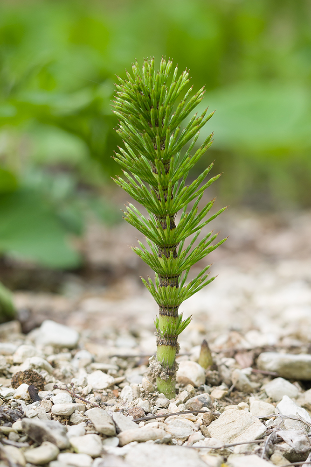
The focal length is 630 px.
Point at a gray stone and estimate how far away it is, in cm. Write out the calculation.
Position in the image: (236, 427)
Edges: (208, 427), (265, 427)
Apparent size = 265 - 208 = 57 px
Actual size ~ 3.7 cm
Depth = focal length * actual size / apparent size = 630 * 3.7 / 57 = 40.9 cm
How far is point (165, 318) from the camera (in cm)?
43.3
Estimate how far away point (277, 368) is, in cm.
49.9
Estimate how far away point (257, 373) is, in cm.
50.5
